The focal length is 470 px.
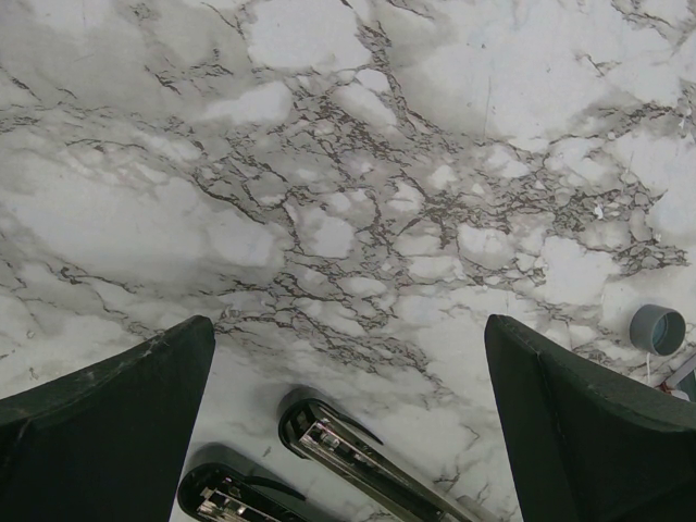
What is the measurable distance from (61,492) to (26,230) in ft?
0.541

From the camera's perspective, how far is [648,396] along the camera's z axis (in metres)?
0.080

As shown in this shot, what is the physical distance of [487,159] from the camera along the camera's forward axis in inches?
10.23

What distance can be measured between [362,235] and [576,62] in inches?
6.46

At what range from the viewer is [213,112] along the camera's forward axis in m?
0.218

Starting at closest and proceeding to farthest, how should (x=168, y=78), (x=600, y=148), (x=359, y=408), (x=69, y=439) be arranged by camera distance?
(x=69, y=439) < (x=168, y=78) < (x=359, y=408) < (x=600, y=148)

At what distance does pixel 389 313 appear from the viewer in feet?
0.840

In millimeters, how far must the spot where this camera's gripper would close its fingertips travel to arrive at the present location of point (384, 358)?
117

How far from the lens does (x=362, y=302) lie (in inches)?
9.88

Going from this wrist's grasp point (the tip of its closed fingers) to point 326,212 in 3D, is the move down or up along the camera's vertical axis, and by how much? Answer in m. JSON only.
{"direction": "up", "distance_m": 0.045}

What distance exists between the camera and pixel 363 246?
0.809ft

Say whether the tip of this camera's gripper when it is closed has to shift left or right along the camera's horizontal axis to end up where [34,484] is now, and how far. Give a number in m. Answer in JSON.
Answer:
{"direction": "left", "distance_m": 0.047}

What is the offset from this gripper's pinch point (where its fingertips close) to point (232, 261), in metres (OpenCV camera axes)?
(-0.056, -0.020, 0.081)

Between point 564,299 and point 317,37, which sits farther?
point 564,299

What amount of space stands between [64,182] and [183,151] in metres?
0.050

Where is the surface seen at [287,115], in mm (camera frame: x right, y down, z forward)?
(-29, -69, 227)

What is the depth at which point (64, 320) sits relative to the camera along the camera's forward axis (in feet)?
0.700

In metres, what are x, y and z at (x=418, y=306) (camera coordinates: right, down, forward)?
(0.039, 0.025, 0.260)

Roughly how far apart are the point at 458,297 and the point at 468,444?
0.093 meters

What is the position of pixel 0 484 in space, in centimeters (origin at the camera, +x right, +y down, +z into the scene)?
(-4.6, 3.0, 6.4)

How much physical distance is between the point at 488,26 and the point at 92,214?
21.8 cm

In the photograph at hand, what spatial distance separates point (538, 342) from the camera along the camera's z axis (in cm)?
11.5

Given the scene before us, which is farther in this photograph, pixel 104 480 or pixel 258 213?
pixel 258 213

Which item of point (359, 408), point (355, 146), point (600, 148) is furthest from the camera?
point (600, 148)

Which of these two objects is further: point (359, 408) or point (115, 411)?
point (359, 408)

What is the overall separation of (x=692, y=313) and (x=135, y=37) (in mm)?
382

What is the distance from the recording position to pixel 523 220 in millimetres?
272
